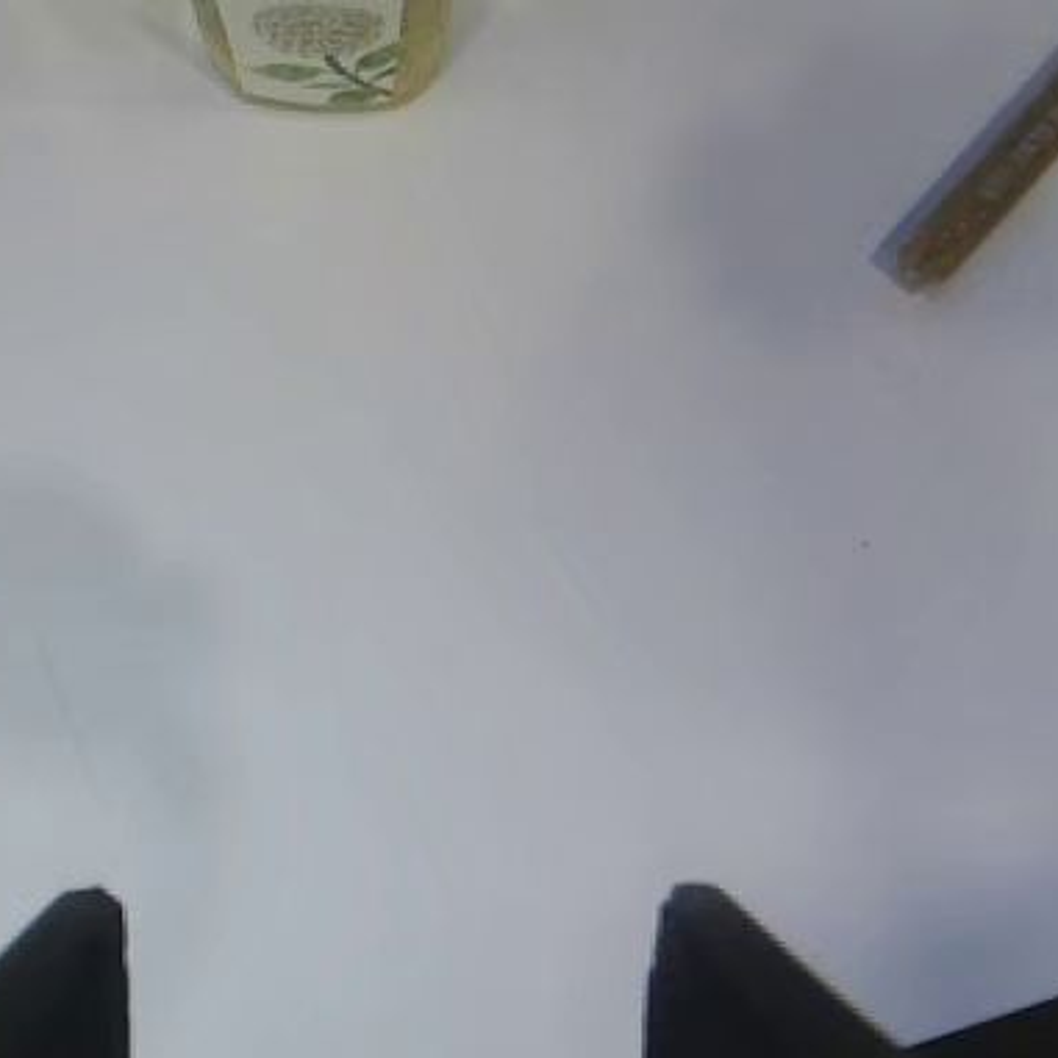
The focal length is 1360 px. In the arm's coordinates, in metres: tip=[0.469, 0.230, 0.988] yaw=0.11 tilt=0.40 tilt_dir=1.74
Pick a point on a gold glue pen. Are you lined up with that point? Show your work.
Gold glue pen: pixel (1028, 137)
Where the gripper would land: (395, 772)
Offset right in the image ≈ 0.152 m
Offset up in the image ≈ 0.157 m
Image right, in the arm's axes = (cos(yaw), sin(yaw)) = (cos(0.11), sin(0.11)) = (0.994, 0.110)
Image up, in the arm's axes = (-sin(yaw), cos(yaw)) = (-0.110, 0.994)
Move = offset right * image right + offset up * image up = 0.152 * (0.994, 0.110) + 0.157 * (-0.110, 0.994) = (0.134, 0.173) m
Target = tip + move = (0.469, 0.230) + (0.134, 0.173) = (0.603, 0.403) m
Distance to move = sqrt(0.134^2 + 0.173^2) = 0.219 m
Lined up (within 0.02 m)? 0.219 >= 0.02, so no
